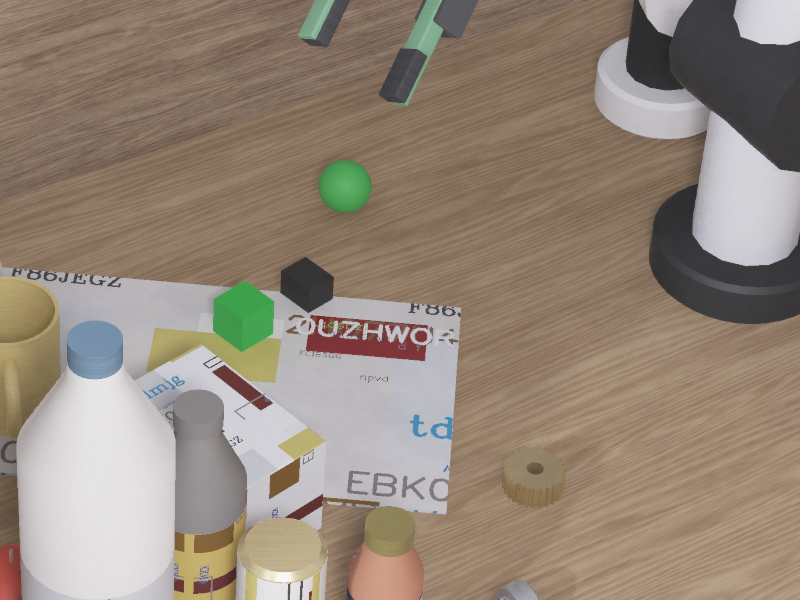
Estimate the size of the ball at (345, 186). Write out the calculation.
Actual span ≈ 3.9 cm
Edge pixels: (345, 160), (345, 212)
Apparent span = 212 − 160 = 52 px
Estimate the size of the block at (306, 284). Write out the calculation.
Actual span ≈ 3.9 cm
Edge pixels: (285, 268), (328, 300)
Apparent span = √((328 − 285)² + (300 − 268)²) = 54 px
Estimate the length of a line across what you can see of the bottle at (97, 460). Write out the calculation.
Actual span ≈ 8.6 cm
Edge pixels: (17, 460), (174, 460)
Apparent span = 174 − 17 = 157 px
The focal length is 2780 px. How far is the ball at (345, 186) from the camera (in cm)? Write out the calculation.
Distance from the camera = focal length × actual span ÷ apparent span = 2780 × 3.9 ÷ 52 = 208.5 cm
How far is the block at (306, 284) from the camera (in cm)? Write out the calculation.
Distance from the camera = focal length × actual span ÷ apparent span = 2780 × 3.9 ÷ 54 = 200.8 cm
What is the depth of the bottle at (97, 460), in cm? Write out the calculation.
Distance from the camera = focal length × actual span ÷ apparent span = 2780 × 8.6 ÷ 157 = 152.3 cm
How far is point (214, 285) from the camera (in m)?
2.011
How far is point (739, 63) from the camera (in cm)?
190.2
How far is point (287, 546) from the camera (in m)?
1.628
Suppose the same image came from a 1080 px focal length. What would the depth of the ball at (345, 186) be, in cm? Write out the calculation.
Distance from the camera = focal length × actual span ÷ apparent span = 1080 × 3.9 ÷ 52 = 81.0 cm
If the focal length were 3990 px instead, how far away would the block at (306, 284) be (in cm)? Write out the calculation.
Distance from the camera = focal length × actual span ÷ apparent span = 3990 × 3.9 ÷ 54 = 288.2 cm
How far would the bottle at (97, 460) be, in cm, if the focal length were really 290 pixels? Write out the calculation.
Distance from the camera = focal length × actual span ÷ apparent span = 290 × 8.6 ÷ 157 = 15.9 cm
